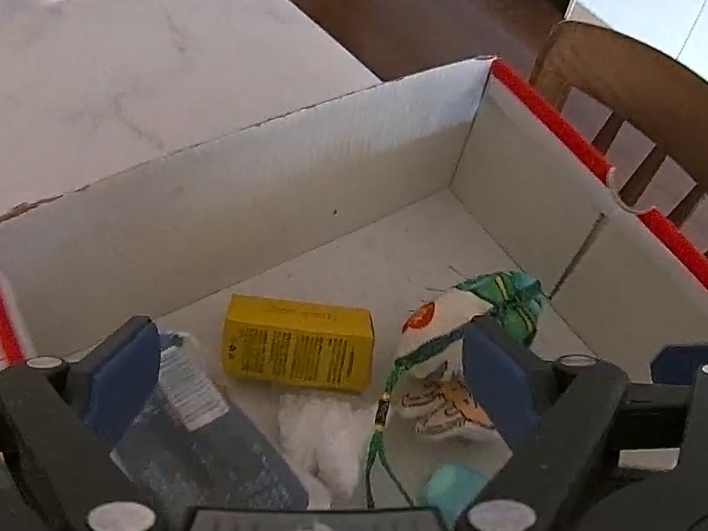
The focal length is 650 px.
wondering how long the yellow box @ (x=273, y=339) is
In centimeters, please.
7.0 centimeters
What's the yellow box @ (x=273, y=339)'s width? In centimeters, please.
4.0 centimeters
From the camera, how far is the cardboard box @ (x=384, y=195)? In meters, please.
0.379 meters
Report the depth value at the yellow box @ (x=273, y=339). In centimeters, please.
29.2 centimeters
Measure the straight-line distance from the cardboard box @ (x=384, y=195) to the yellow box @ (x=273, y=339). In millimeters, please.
123 millimeters
